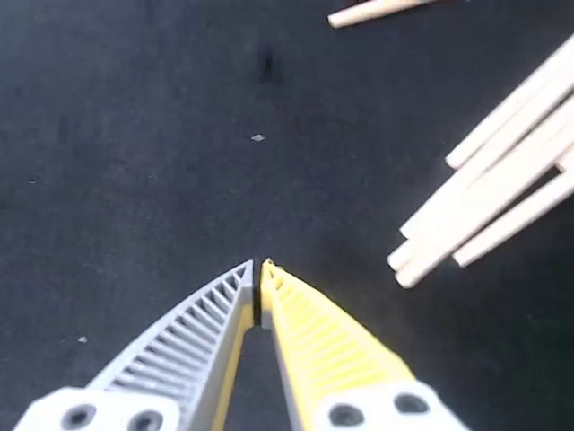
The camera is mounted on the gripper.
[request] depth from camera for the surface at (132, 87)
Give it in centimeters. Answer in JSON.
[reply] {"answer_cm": 20.3}
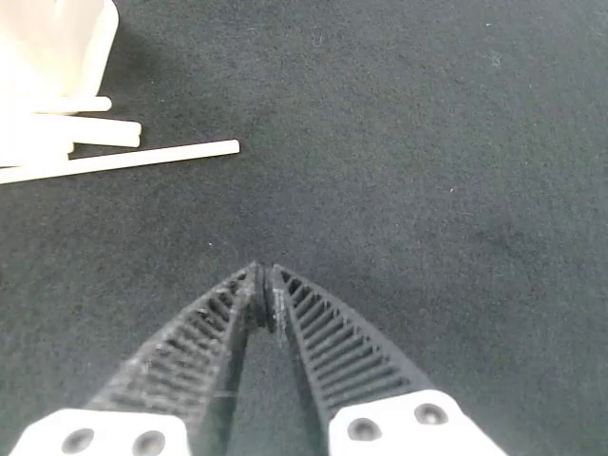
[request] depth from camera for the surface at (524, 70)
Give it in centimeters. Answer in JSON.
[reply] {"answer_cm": 23.8}
